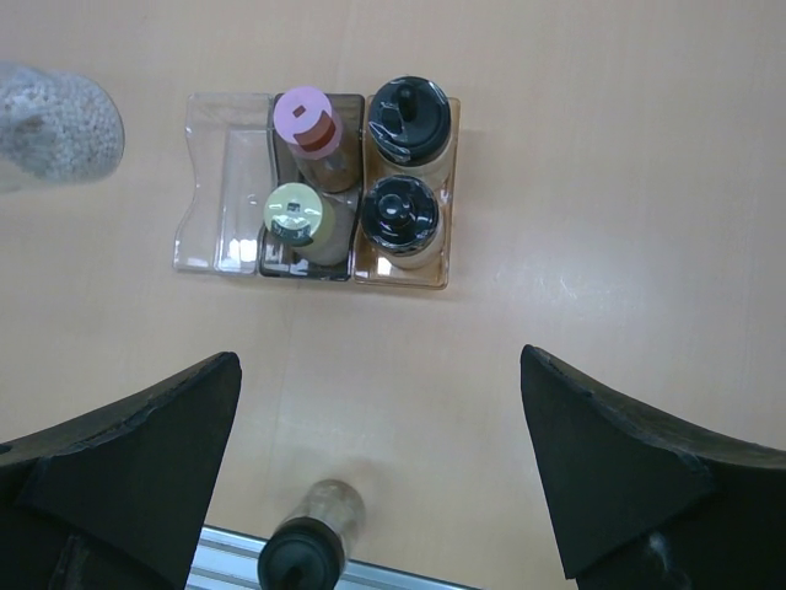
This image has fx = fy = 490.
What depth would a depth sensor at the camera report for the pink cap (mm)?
about 367 mm
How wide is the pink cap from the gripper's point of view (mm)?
about 44 mm
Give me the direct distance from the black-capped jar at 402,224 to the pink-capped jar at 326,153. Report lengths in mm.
about 98 mm
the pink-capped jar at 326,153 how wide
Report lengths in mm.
about 48 mm
